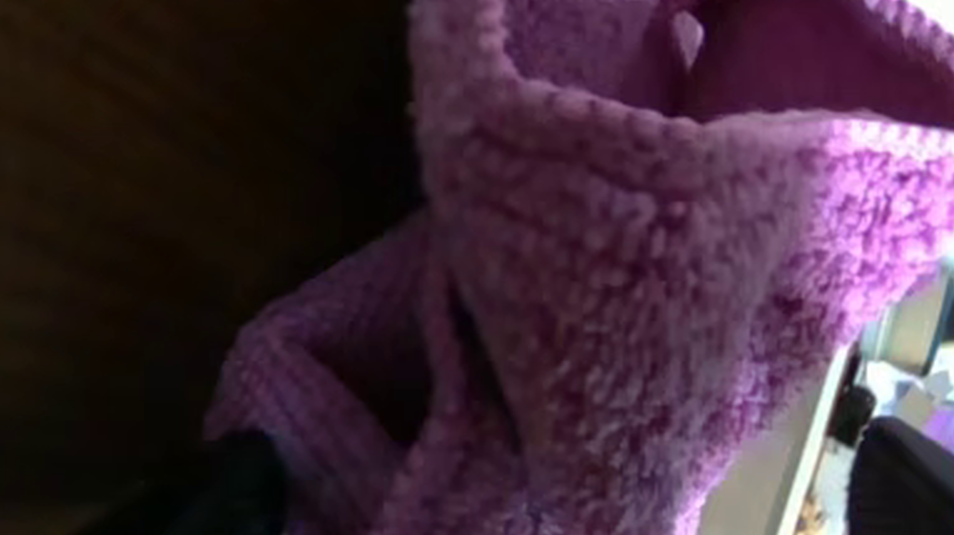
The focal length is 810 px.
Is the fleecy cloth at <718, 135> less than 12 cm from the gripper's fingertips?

yes

